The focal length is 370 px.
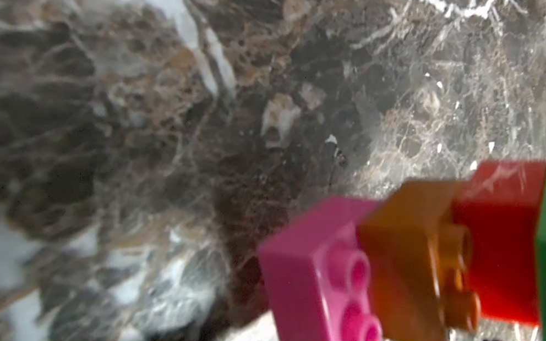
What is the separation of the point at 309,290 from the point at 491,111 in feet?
0.617

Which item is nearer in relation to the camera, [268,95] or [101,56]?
[101,56]

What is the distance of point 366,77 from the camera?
0.138 metres

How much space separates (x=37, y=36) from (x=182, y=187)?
0.040 metres

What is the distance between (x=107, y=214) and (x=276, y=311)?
43 millimetres

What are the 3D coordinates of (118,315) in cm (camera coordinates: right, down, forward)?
(-3.2, 2.9, 9.1)

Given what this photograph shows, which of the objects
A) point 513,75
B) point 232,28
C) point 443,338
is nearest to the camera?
point 443,338

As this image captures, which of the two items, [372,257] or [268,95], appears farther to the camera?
[268,95]

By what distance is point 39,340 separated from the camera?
0.083 metres

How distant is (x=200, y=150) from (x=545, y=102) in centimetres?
31.6

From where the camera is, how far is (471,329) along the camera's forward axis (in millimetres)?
80

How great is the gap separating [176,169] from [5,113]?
0.032 m

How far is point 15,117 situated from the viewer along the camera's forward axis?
8.0cm

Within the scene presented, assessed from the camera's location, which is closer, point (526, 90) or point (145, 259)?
point (145, 259)

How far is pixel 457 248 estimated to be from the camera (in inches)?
3.04

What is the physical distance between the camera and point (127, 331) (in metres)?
0.092

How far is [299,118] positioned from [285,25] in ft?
0.090

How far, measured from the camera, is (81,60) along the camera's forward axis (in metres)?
0.085

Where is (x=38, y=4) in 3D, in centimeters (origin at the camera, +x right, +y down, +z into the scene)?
(-4.4, -3.0, 8.1)

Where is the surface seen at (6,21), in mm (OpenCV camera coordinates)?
(-47, -26, 78)

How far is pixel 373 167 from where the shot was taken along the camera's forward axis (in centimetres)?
14.1

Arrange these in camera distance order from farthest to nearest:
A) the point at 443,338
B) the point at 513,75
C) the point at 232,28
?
the point at 513,75
the point at 232,28
the point at 443,338

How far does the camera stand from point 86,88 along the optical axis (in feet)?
0.281
